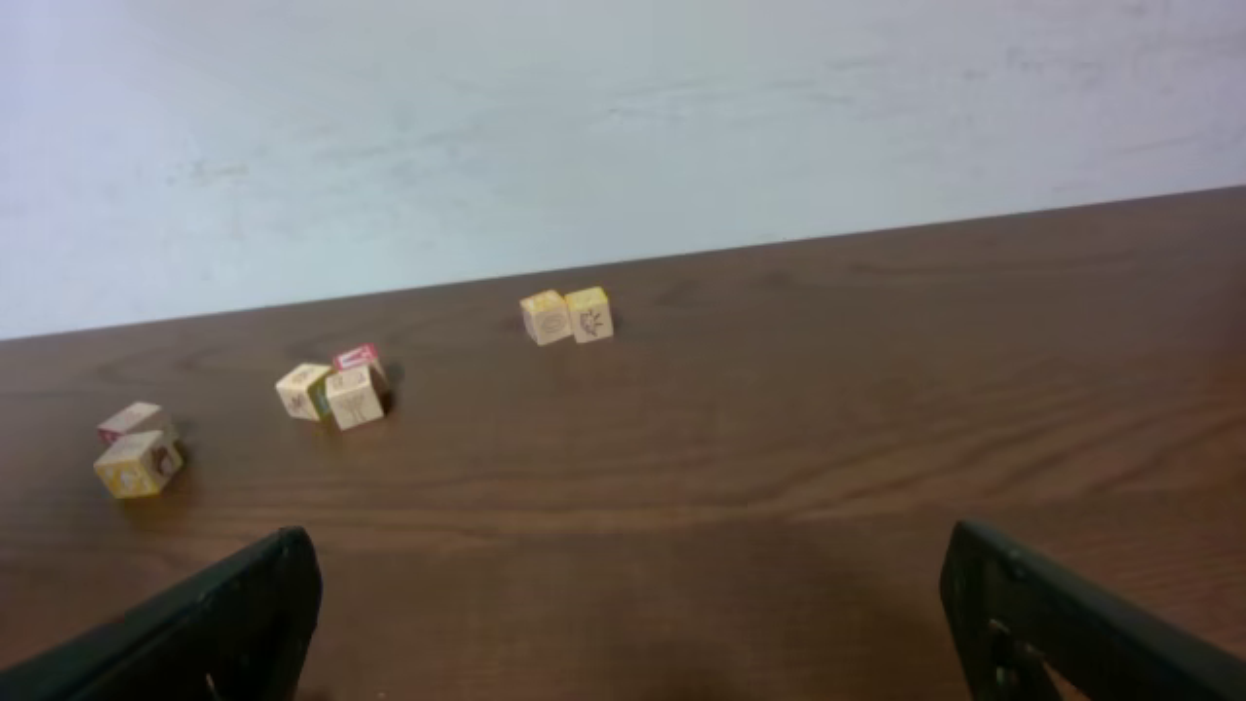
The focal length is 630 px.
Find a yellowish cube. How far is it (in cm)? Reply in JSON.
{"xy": [586, 302], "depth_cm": 47.1}
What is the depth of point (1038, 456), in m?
0.32
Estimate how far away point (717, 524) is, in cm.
31.2
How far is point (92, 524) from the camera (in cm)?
38.5
